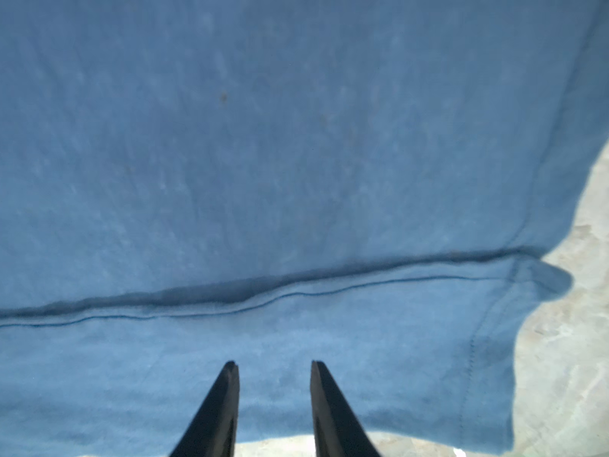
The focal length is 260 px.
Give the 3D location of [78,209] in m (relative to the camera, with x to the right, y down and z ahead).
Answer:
(-0.076, -0.006, 0.079)

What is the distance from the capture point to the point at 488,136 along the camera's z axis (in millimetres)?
91

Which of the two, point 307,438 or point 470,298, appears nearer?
point 470,298

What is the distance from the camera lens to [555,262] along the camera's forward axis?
4.84 inches

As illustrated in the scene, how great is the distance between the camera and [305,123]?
80 mm

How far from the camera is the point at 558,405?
0.599ft

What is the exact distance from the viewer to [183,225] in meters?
0.088

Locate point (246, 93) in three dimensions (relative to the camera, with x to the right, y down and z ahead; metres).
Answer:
(-0.017, -0.037, 0.073)

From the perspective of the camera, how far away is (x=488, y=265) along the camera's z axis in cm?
11.4

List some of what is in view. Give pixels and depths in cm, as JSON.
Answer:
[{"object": "raised ridge", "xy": [277, 282], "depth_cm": 10.6}, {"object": "stitched hem", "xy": [471, 376], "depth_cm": 14.5}]

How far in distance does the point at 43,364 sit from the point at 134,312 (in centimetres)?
5.2

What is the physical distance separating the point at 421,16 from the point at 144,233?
0.106 m

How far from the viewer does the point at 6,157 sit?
6.9 centimetres

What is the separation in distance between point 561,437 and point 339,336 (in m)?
0.210

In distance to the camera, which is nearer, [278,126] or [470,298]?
[278,126]

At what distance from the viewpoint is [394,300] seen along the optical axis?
0.118 m

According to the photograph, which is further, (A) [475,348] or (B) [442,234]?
(A) [475,348]

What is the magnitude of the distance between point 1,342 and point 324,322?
0.138 metres
